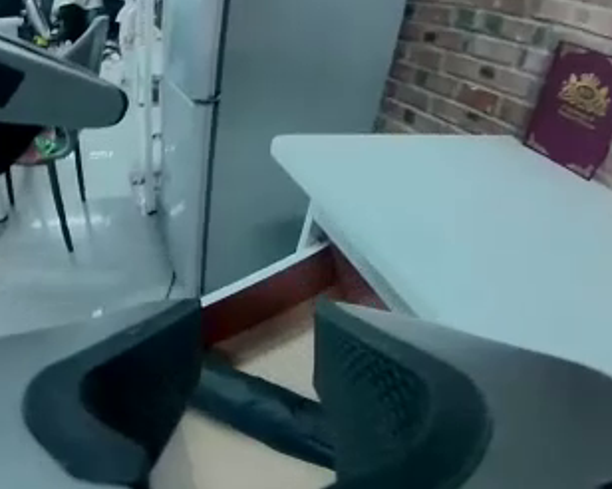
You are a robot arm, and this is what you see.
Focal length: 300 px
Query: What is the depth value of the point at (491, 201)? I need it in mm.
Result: It's about 305 mm away.
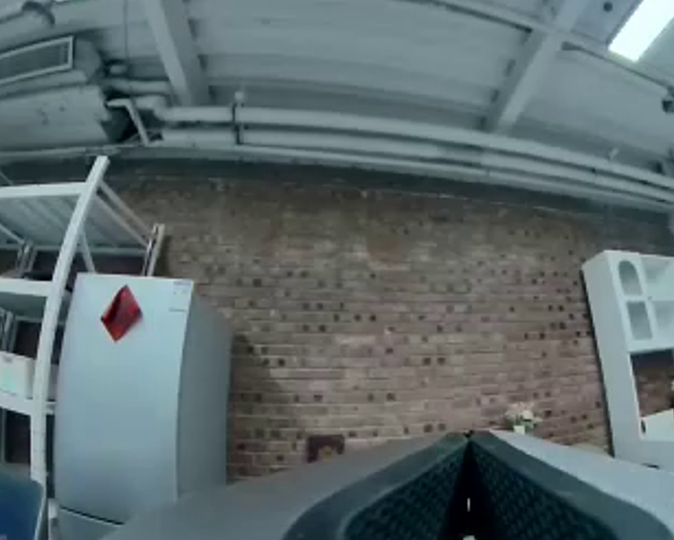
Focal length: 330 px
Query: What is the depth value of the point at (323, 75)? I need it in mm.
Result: It's about 1938 mm away.
